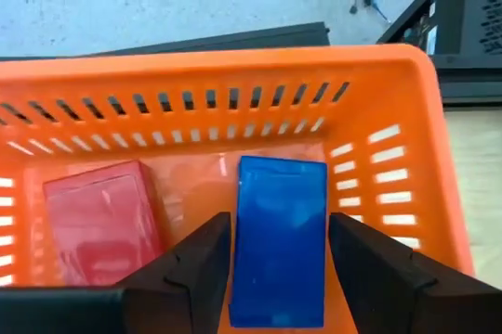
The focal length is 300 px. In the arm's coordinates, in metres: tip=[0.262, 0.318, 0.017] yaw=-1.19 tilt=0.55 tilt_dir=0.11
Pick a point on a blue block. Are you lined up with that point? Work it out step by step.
Blue block: at (279, 236)
Where the gripper would land: (279, 222)
Offset right in the image: about -0.002 m
Offset up in the image: about -0.005 m
Image right, in the arm's axes = (cos(yaw), sin(yaw)) = (cos(-1.19), sin(-1.19)) = (0.372, -0.928)
Image up, in the arm's axes = (-sin(yaw), cos(yaw)) = (0.928, 0.372)
Move = offset right * image right + offset up * image up = -0.002 * (0.372, -0.928) + (-0.005) * (0.928, 0.372) = (-0.005, 0.000) m
Target = tip + move = (0.262, 0.318) + (-0.005, 0.000) = (0.257, 0.318) m
Length of the move = sqrt((-0.005)^2 + 0.000^2) = 0.005 m
Lined up (within 0.02 m)? 0.005 < 0.02, so yes
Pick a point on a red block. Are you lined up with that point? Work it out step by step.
Red block: at (100, 223)
Where the gripper would land: (279, 222)
Offset right in the image: about -0.065 m
Offset up in the image: about 0.000 m
Image right, in the arm's axes = (cos(yaw), sin(yaw)) = (cos(-1.19), sin(-1.19)) = (0.372, -0.928)
Image up, in the arm's axes = (-sin(yaw), cos(yaw)) = (0.928, 0.372)
Move = offset right * image right + offset up * image up = -0.065 * (0.372, -0.928) + 0.000 * (0.928, 0.372) = (-0.024, 0.060) m
Target = tip + move = (0.262, 0.318) + (-0.024, 0.060) = (0.238, 0.378) m
Length of the move = sqrt((-0.024)^2 + 0.060^2) = 0.065 m
Lined up (within 0.02 m)? 0.065 >= 0.02, so no
